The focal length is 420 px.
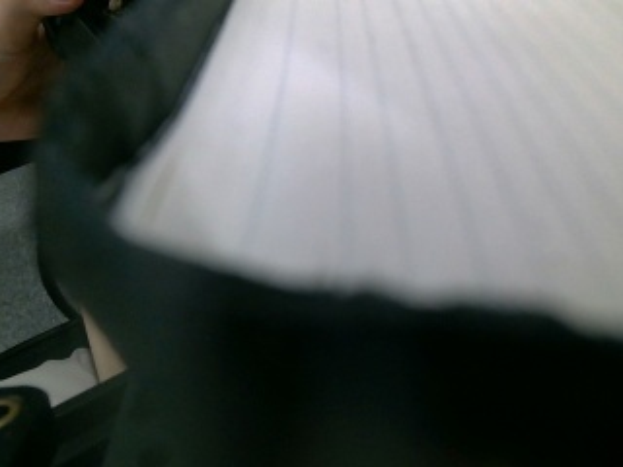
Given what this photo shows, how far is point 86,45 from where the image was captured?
0.215m

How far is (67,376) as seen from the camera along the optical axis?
31.6 centimetres

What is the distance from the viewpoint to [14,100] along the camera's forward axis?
0.838 feet

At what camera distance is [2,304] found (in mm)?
1238

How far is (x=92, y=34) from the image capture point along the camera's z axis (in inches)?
8.51

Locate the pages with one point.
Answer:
(452, 144)
